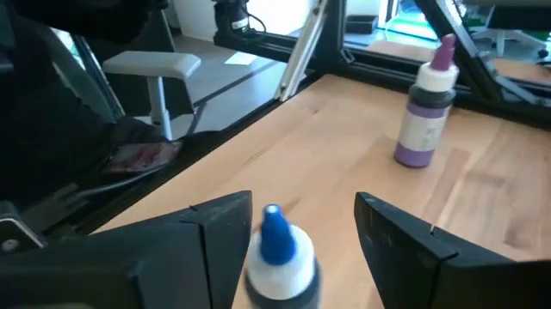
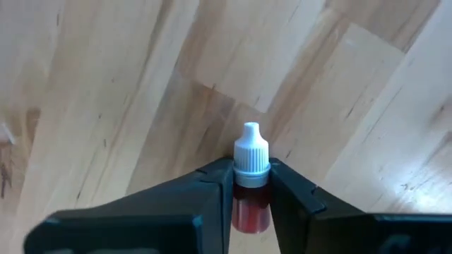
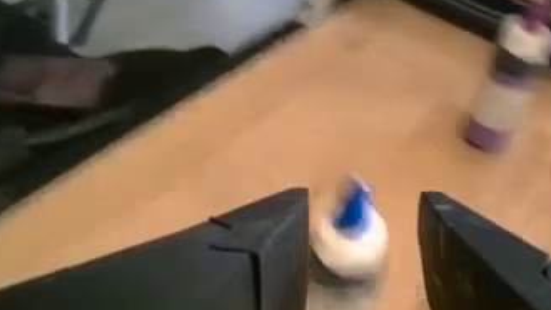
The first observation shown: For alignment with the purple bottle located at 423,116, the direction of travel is right.
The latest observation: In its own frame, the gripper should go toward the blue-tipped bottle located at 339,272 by 0 centimeters left and 8 centimeters down.
